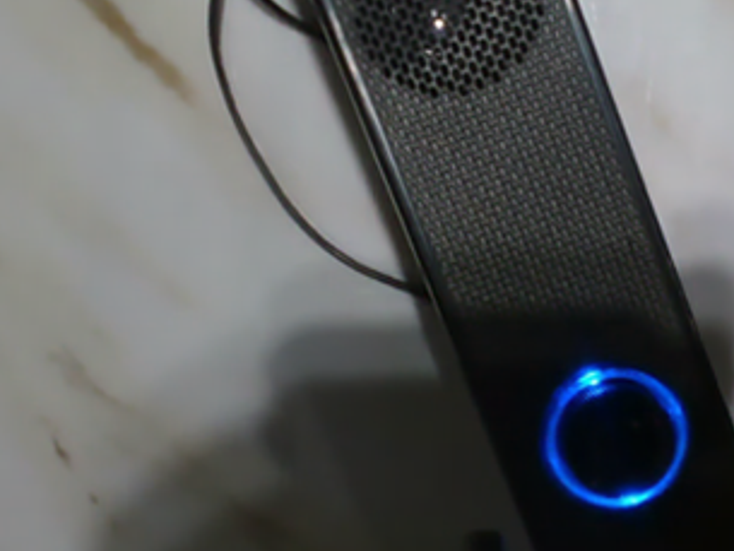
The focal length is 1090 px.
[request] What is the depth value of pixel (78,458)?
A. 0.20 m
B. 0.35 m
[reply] B.
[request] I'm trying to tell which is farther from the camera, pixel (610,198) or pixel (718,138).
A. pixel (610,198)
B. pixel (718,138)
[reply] B.
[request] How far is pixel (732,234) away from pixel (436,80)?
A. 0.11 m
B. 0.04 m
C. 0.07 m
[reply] A.
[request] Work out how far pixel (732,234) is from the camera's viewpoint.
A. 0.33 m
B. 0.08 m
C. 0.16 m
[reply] A.
